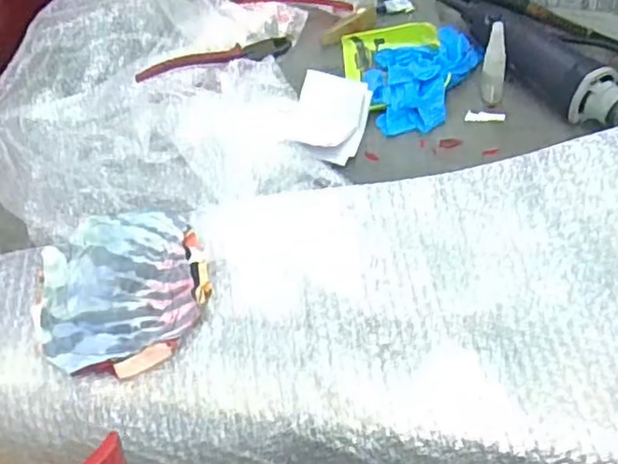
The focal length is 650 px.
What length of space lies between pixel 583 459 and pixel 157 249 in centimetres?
39.9

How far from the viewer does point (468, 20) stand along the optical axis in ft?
2.468

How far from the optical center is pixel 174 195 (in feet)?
2.186

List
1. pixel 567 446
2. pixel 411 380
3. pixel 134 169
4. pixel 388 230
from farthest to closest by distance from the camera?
pixel 134 169
pixel 388 230
pixel 411 380
pixel 567 446

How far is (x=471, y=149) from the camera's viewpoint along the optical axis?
672mm

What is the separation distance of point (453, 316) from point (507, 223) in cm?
11.1

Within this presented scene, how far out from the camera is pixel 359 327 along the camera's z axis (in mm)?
553

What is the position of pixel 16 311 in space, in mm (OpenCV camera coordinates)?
(-263, 72, 602)

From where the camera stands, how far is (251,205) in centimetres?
63.5

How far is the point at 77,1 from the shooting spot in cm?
84.6

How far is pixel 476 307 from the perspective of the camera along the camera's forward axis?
555 millimetres

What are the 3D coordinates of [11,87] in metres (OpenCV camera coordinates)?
(-0.339, -0.165, 0.764)

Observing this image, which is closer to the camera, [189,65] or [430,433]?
[430,433]

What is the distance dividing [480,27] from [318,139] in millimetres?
243

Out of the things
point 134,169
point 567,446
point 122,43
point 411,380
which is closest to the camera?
point 567,446

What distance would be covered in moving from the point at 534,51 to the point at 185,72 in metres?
0.385

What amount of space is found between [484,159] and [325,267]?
21.0 centimetres

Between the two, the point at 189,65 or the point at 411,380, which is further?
the point at 189,65

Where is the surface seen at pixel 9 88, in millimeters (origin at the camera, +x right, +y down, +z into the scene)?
(-340, -164, 763)

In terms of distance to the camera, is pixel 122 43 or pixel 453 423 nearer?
pixel 453 423

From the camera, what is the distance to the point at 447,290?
1.859 feet

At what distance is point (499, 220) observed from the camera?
1.964 ft

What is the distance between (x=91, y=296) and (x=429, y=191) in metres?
0.326
